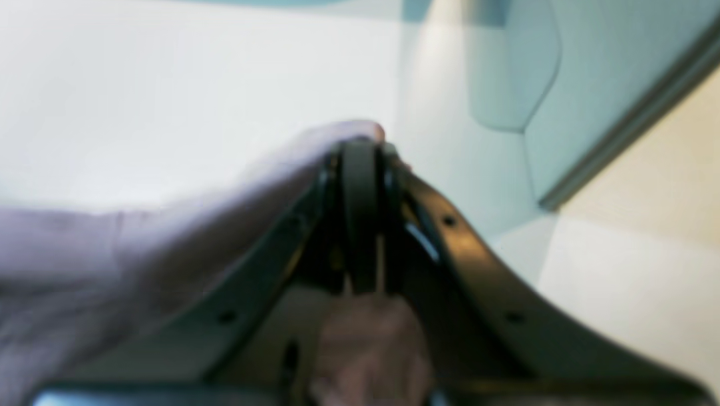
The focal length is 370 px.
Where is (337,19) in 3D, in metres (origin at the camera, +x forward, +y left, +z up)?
(0.469, 0.029, 0.240)

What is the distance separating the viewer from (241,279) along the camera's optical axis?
69mm

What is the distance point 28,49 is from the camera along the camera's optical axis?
1.377ft

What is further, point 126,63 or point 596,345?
point 126,63

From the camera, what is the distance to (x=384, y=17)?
1.570 feet

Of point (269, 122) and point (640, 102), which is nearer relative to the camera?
point (640, 102)

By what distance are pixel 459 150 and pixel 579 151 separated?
0.12 metres

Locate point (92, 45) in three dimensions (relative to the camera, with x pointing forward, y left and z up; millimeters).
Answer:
(427, 309, 183)

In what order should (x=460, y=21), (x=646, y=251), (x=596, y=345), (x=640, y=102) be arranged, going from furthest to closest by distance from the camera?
(x=460, y=21) → (x=646, y=251) → (x=640, y=102) → (x=596, y=345)

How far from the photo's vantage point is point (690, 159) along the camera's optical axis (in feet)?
1.28

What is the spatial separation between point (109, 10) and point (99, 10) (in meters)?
0.01

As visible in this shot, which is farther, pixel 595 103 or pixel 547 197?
pixel 547 197

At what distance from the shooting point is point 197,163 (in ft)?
1.16

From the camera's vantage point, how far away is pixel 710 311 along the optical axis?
0.31 m

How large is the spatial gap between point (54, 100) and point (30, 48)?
0.09 metres

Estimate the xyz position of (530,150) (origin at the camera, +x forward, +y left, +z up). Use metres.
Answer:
(0.371, -0.177, 0.055)

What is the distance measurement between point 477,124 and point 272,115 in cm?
22.2

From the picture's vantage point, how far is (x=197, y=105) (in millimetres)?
392

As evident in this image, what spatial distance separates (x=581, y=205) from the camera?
35.2 centimetres

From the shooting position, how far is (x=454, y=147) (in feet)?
1.24

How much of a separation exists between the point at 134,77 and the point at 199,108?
90 millimetres

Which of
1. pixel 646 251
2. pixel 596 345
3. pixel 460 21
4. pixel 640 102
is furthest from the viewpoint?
pixel 460 21

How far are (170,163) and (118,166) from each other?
49 mm
